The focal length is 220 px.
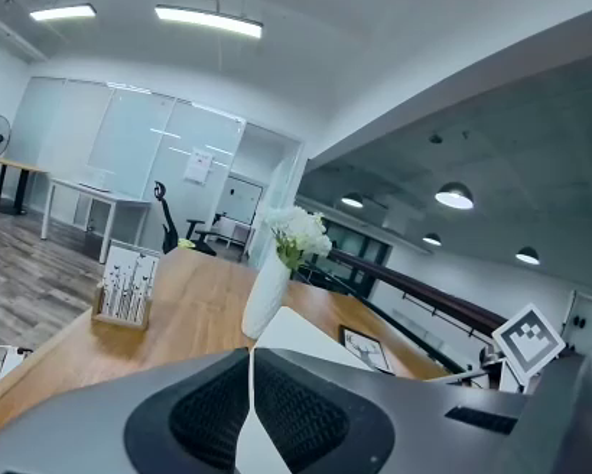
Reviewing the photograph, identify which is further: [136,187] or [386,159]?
[386,159]

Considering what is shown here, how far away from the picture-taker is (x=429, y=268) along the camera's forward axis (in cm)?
446.9

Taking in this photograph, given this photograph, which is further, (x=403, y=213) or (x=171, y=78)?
(x=403, y=213)

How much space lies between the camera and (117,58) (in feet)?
7.709

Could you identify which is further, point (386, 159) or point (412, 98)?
point (386, 159)

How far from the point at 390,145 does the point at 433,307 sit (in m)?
3.423

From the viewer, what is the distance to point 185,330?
372mm

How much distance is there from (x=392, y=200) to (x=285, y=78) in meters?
3.648

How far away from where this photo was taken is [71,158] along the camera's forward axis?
2282 mm

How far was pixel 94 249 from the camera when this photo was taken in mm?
2107

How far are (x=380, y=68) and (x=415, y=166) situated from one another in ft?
7.360

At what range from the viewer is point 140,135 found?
270.3cm

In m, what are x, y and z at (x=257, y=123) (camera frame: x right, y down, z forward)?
(-0.548, -1.810, 3.223)

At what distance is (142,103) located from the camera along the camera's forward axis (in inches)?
104.54

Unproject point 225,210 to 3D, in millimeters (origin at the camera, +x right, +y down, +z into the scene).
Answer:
(-1400, -556, 4233)

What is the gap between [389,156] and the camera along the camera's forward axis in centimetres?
392.8

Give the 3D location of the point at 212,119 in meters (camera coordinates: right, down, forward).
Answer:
(-1.255, -1.920, 3.091)

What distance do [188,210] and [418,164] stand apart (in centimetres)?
400.0

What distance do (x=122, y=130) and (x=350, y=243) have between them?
505.8 centimetres

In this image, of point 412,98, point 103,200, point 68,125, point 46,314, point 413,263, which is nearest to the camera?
point 46,314

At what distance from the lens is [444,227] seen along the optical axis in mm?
4509

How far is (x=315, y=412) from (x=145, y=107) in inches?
162.93

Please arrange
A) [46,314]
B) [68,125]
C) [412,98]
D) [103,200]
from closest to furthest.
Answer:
[46,314]
[412,98]
[103,200]
[68,125]
